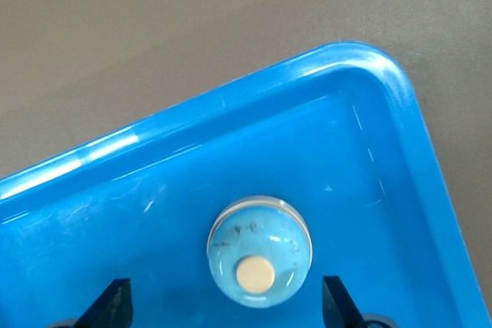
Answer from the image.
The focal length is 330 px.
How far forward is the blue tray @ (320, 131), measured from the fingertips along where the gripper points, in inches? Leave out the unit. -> 1.8
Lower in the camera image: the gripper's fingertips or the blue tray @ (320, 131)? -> the gripper's fingertips
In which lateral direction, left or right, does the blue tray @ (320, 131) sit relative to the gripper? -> right
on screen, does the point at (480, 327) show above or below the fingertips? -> below
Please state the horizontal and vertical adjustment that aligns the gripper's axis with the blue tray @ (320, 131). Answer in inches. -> right by 2.2, up by 3.0
